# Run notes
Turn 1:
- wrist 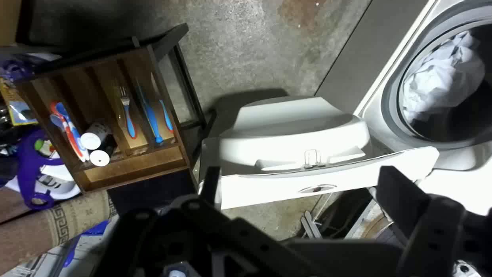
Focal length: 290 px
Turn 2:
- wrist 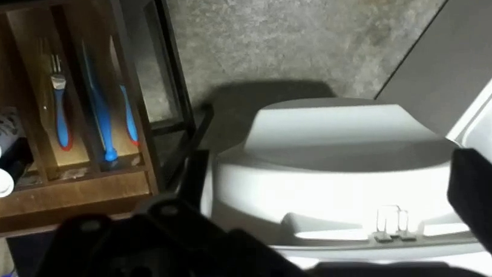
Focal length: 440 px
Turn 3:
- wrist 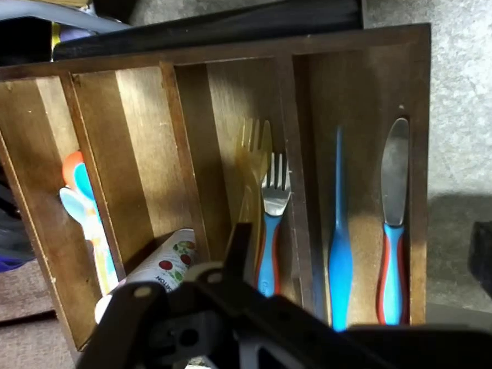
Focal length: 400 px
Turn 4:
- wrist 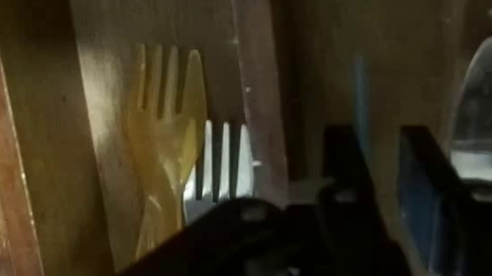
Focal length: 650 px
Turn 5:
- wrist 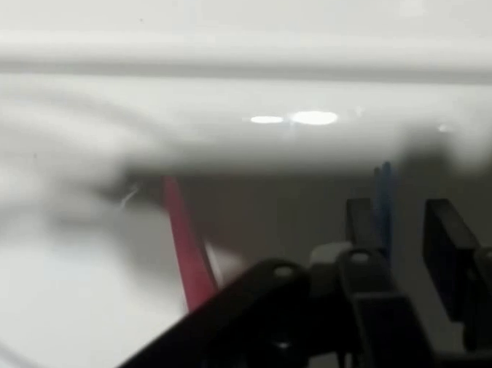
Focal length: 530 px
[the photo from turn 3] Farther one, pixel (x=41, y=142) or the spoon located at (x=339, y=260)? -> Pixel (x=41, y=142).
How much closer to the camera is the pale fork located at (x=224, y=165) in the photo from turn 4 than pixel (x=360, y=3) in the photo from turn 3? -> 0.04 meters.
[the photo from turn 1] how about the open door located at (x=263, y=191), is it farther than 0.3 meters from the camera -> Yes.
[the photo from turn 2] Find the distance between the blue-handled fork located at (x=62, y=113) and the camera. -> Approx. 0.59 meters.
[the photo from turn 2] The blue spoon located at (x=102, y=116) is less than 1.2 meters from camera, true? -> Yes.
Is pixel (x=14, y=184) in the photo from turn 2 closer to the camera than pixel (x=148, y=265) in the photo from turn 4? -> No.
